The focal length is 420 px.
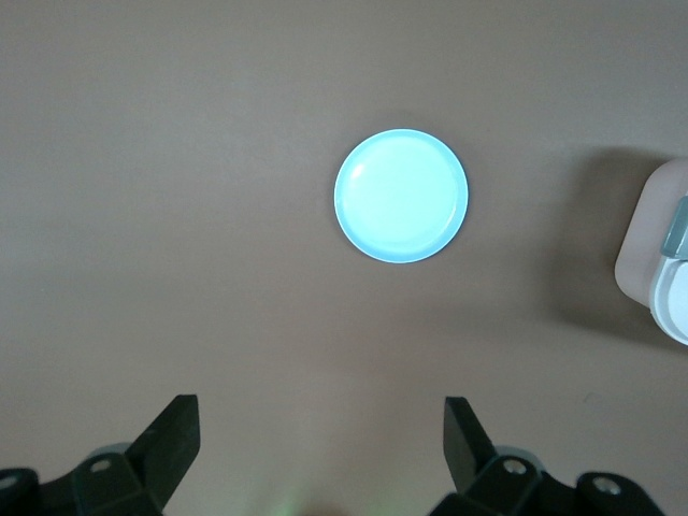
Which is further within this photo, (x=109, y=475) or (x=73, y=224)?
(x=73, y=224)

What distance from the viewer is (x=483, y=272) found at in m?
0.607

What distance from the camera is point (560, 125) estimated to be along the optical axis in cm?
56.4

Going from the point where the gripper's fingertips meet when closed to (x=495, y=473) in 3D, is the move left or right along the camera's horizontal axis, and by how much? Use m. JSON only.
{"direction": "right", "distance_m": 0.047}

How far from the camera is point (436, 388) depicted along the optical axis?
64.4 cm

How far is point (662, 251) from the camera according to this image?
44.1cm

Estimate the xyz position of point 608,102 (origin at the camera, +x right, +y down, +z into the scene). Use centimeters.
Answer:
(35.0, -21.4, 55.3)

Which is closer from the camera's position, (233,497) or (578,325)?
(578,325)

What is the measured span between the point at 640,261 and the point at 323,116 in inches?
17.93

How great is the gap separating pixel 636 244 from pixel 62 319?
2.856 feet

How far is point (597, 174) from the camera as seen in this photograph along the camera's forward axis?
0.569 meters

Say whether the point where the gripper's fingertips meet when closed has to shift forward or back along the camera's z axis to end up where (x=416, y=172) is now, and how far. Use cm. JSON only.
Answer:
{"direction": "forward", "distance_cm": 42.0}

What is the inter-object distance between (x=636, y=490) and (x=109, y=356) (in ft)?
2.507

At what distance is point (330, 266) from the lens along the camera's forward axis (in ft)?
2.063

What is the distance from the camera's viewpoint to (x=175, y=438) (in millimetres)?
130

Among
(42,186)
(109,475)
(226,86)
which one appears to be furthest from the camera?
(42,186)

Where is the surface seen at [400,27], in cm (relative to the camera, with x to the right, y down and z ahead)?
(7.2, -32.0, 56.4)

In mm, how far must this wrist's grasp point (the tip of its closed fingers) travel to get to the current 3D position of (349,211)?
458

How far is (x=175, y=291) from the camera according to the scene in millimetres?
661

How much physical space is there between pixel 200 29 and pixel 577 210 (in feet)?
1.945

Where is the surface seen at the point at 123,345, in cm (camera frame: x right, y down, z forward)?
(-37.2, 13.8, 68.7)

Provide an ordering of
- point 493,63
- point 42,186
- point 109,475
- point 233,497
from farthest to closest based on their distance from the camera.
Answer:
1. point 233,497
2. point 42,186
3. point 493,63
4. point 109,475

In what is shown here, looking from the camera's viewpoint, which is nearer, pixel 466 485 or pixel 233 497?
pixel 466 485

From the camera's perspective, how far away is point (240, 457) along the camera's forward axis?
69.9 cm

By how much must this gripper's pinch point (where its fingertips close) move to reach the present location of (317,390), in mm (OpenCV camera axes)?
(-37, 142, 500)

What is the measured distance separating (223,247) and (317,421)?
0.317m

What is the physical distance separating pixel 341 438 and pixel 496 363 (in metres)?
0.273
